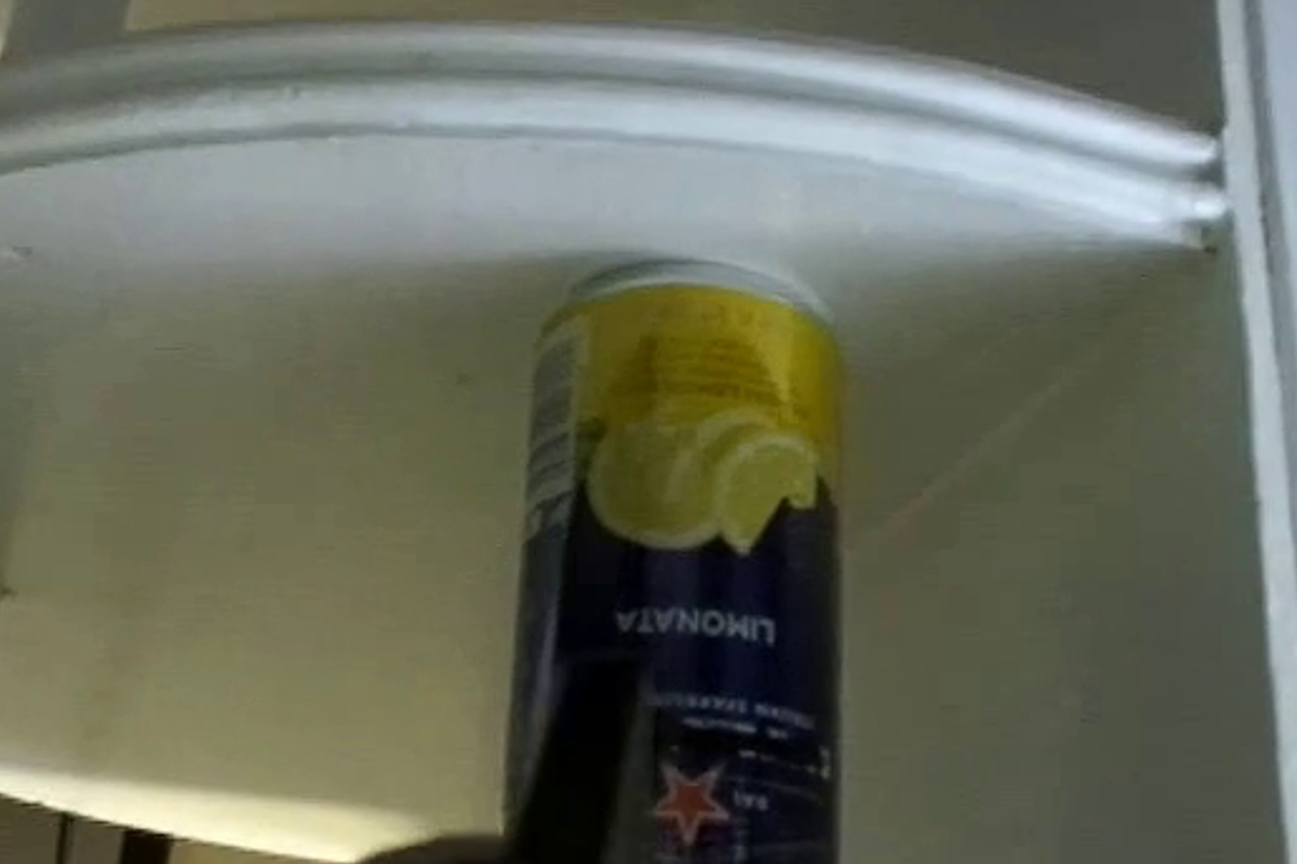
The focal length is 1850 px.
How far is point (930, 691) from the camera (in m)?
0.40
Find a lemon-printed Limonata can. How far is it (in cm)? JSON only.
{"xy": [683, 363], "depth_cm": 31.8}
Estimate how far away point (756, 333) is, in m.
0.32
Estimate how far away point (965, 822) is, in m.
0.37
